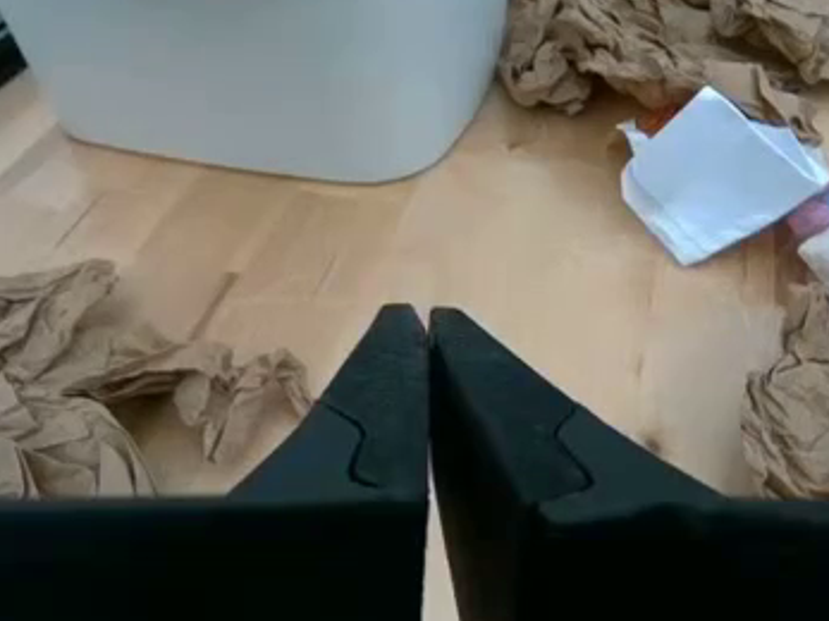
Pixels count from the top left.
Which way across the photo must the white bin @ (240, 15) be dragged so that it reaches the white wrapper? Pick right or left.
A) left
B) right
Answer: B
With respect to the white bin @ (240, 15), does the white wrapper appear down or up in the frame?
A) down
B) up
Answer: A
